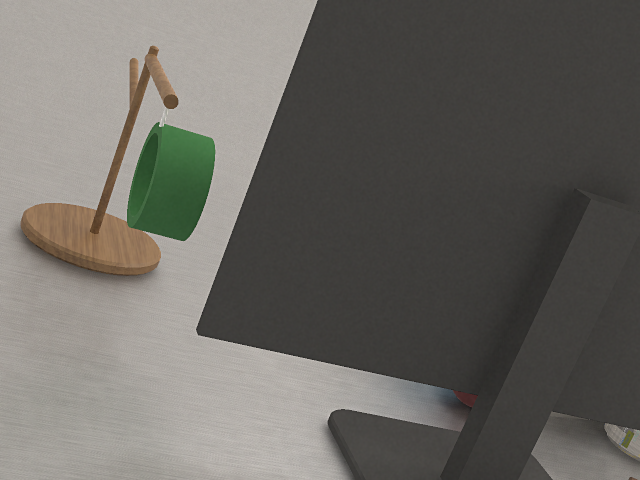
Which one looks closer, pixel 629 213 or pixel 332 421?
pixel 629 213

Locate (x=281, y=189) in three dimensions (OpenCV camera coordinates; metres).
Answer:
(-0.027, -0.036, 0.736)

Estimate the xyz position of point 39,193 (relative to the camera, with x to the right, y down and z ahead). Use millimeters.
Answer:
(-322, -53, 1187)

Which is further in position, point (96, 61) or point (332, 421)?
point (96, 61)

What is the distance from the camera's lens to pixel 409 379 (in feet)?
2.725

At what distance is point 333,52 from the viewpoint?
0.707 m

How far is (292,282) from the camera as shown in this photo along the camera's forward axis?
0.767 m

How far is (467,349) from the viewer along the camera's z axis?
2.739 feet

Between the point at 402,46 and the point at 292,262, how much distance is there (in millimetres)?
175

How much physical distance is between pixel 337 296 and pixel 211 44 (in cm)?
201.7

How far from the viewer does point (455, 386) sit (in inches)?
33.31

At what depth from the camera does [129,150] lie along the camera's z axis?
4.887 ft

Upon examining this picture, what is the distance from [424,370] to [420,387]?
244mm

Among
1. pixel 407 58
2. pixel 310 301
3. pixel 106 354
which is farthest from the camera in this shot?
pixel 106 354

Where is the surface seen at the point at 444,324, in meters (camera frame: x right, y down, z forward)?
(0.099, 0.067, 0.819)

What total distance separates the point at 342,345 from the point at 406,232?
102mm

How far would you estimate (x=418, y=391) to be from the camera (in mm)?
1058

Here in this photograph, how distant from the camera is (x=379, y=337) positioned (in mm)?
807

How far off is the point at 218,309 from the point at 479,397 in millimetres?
239

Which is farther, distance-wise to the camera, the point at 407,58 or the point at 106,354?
the point at 106,354

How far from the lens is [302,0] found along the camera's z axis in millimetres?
5093

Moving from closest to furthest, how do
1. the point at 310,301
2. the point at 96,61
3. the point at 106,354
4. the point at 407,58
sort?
the point at 407,58
the point at 310,301
the point at 106,354
the point at 96,61

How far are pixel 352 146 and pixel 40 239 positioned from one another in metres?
0.429
